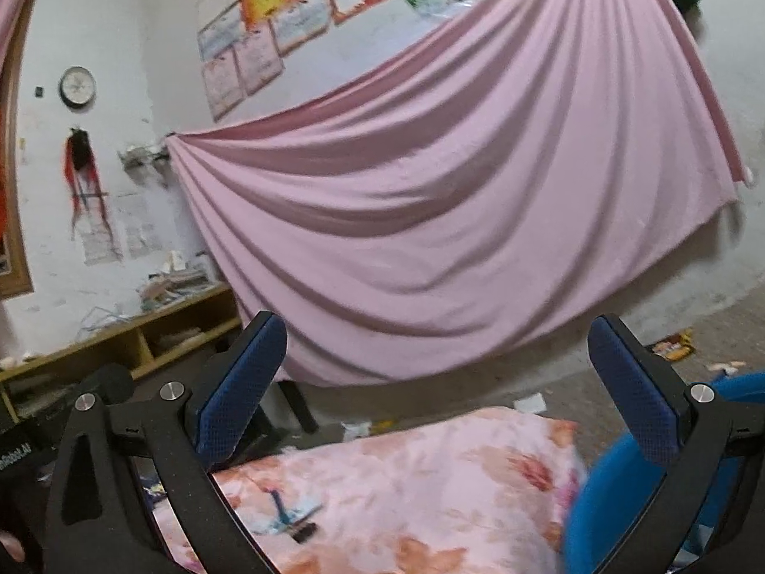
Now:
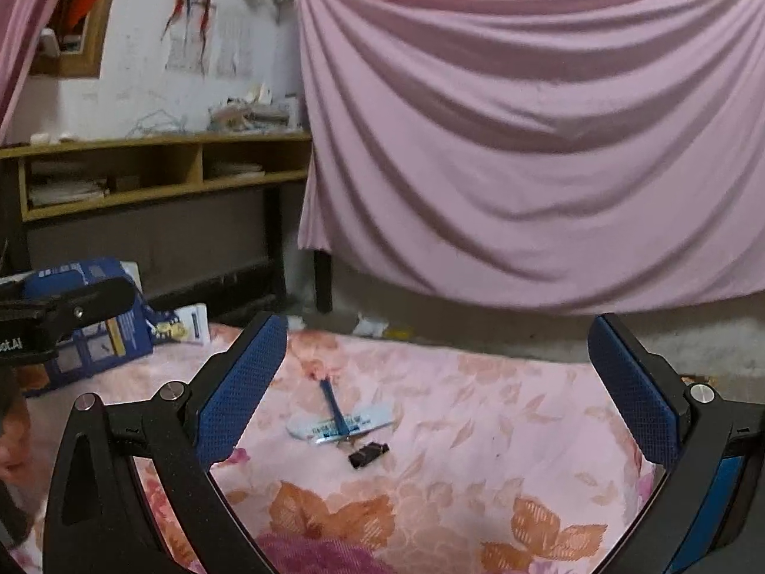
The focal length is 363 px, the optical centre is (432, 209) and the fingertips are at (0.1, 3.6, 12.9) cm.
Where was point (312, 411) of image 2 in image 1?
[267, 513]
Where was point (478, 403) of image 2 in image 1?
[378, 474]
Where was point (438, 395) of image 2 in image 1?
[349, 477]
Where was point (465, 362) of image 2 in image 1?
[367, 446]
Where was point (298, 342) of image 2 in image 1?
[251, 468]
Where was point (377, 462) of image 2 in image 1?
[314, 536]
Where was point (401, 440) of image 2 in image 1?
[329, 516]
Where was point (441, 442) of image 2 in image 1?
[354, 510]
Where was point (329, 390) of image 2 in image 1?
[277, 496]
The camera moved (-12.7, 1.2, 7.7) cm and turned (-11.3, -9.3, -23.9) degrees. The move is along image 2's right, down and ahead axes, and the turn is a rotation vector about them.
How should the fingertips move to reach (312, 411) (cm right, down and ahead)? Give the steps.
In image 1: (267, 513)
Lens distortion: too large to triangulate
Depth ≈ 24.0 cm
Right of the camera ≈ -9.3 cm
Down from the camera ≈ 15.7 cm
From the fingertips = (right, down, depth) - fingertips = (-9.3, 15.7, 24.0) - (0.1, 3.6, 12.9) = (-9.4, 12.1, 11.1) cm
Between the fingers? no
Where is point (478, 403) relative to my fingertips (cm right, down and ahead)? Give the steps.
In image 1: (378, 474)
Lens distortion: too large to triangulate
Depth ≈ 25.4 cm
Right of the camera ≈ 3.7 cm
Down from the camera ≈ 15.3 cm
From the fingertips = (right, down, depth) - fingertips = (3.7, 15.3, 25.4) - (0.1, 3.6, 12.9) = (3.6, 11.7, 12.5) cm
Between the fingers? no
